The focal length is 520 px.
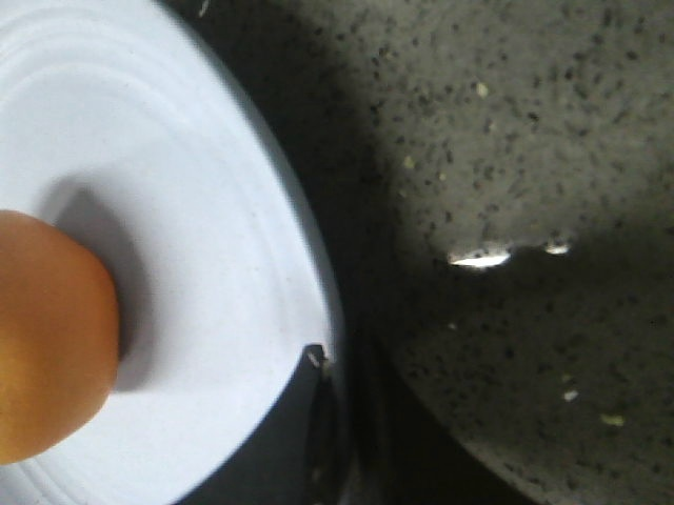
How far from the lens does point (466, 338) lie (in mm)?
121

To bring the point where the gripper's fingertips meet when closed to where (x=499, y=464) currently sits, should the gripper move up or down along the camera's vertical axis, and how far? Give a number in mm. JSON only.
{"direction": "down", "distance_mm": 20}

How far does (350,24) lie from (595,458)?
0.111 m

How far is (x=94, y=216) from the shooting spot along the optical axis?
16.3cm

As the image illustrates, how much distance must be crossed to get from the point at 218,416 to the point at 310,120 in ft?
0.284

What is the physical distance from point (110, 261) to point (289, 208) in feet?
0.242

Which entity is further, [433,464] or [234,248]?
[234,248]

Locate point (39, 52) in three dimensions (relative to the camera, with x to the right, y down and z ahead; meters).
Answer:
(-0.087, -0.056, 0.154)

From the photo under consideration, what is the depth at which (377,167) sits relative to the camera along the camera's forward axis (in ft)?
0.416

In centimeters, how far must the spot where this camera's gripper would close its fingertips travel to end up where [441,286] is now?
3.1

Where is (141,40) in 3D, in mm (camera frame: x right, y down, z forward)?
(-49, -51, 134)

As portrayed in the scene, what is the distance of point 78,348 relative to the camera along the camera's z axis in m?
0.142

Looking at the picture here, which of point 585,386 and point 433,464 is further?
point 585,386

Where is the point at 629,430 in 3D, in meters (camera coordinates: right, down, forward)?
(0.059, 0.038, 0.105)

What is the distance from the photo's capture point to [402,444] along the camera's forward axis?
0.244 feet

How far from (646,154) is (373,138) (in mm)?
57

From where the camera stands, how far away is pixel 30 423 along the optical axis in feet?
0.432

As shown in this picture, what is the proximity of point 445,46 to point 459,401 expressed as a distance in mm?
82

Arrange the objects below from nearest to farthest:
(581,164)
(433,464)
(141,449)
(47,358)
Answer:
(433,464) → (581,164) → (47,358) → (141,449)

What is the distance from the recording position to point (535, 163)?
0.351ft

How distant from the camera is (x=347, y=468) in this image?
0.100 meters

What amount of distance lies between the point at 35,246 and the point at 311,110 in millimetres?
85

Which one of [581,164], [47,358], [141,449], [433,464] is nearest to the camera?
[433,464]

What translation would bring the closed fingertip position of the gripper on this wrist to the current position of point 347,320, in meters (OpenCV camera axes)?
(0.001, -0.010, 0.022)

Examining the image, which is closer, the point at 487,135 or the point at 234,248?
the point at 487,135

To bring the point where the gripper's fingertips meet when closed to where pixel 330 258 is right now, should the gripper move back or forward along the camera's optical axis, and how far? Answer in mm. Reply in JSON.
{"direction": "forward", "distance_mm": 22}

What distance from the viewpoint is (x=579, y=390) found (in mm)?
109
